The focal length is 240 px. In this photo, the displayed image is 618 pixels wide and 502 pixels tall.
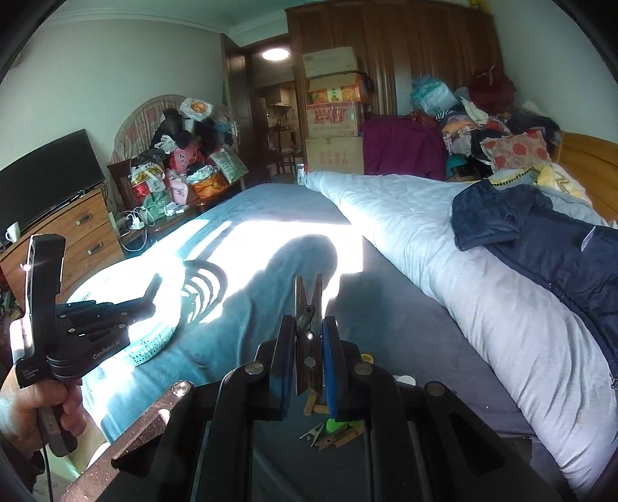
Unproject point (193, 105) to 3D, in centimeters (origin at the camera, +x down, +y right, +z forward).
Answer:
(-137.9, -101.0, 158.1)

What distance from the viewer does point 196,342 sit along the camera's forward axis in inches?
16.43

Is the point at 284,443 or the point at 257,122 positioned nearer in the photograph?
the point at 284,443

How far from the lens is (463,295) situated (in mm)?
372

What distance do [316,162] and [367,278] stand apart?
1328mm

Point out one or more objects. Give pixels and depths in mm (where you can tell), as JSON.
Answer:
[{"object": "green cap", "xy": [332, 429], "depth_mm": 264}, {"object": "wooden dresser", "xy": [81, 232]}, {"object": "darker wooden clothespin", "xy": [308, 309], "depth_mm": 122}, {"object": "TV", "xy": [46, 174]}]

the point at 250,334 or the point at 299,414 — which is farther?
the point at 250,334

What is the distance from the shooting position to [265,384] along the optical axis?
0.075 m

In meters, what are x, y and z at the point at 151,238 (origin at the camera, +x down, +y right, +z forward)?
(-0.164, -1.058, 1.355)

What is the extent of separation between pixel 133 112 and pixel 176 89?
53.4 centimetres

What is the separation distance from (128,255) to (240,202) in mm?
868

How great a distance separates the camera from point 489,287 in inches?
13.40

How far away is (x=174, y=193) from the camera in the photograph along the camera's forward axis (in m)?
1.572

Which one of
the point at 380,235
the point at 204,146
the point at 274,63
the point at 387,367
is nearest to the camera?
the point at 387,367

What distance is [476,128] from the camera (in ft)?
3.593

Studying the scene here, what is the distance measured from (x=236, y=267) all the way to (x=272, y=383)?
60.4 cm

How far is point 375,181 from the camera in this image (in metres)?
1.056

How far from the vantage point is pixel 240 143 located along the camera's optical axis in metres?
2.139
